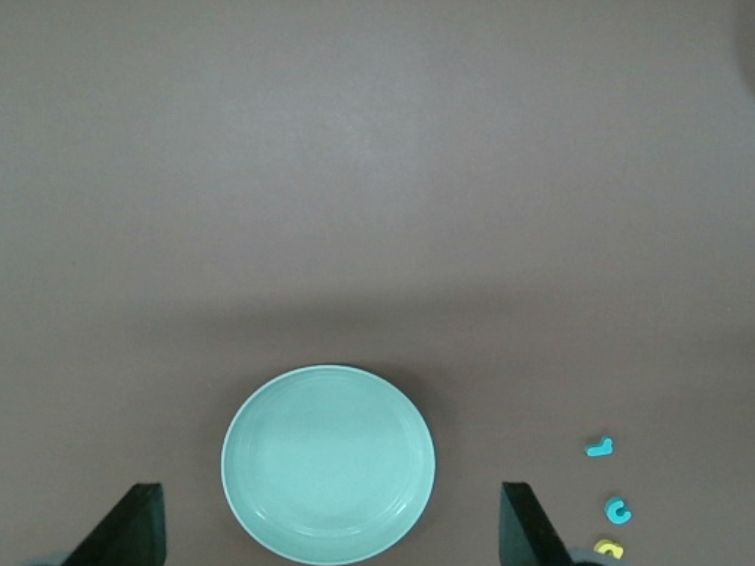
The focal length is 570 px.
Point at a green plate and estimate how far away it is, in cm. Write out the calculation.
Pixel: (327, 450)
Endpoints: (222, 465), (434, 465)
Apparent span = 434 - 222 = 212 px
Real span: about 19.8 cm
Distance from the camera = focal length * real span / apparent span = 570 * 19.8 / 212 = 53.2 cm
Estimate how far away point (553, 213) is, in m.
0.524
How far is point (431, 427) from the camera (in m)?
0.551
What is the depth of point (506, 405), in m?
0.549
